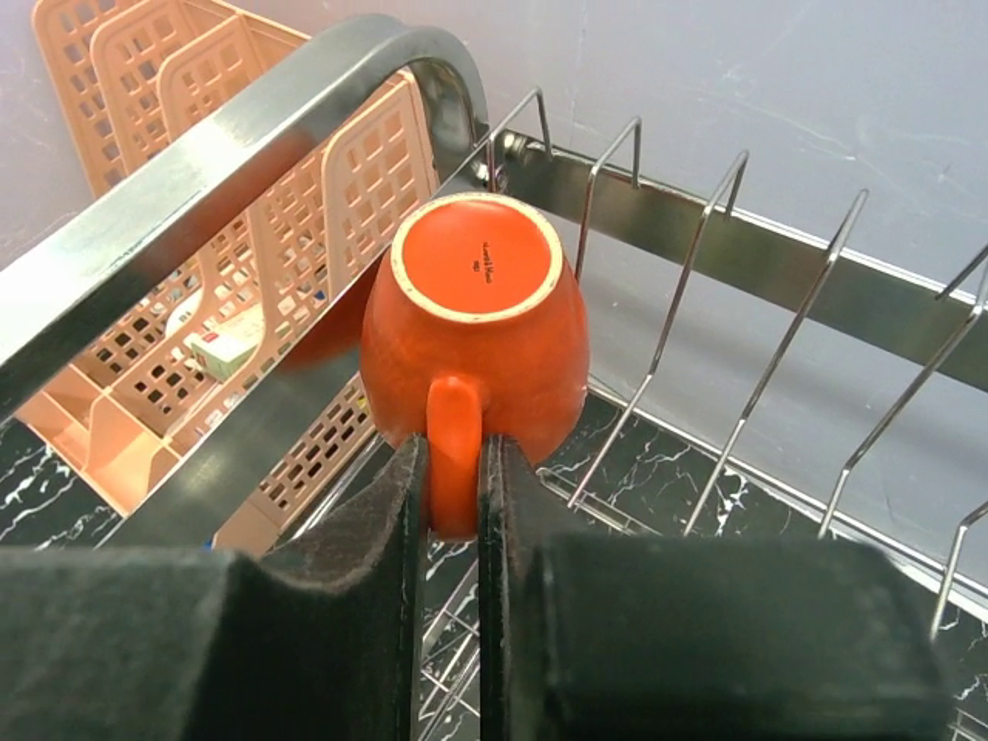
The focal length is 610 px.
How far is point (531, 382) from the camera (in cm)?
13.8
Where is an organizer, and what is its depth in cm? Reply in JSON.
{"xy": [156, 389], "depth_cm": 53.6}
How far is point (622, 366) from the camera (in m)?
0.544
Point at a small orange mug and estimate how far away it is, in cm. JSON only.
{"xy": [474, 348], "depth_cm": 13.0}
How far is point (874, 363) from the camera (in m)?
0.376
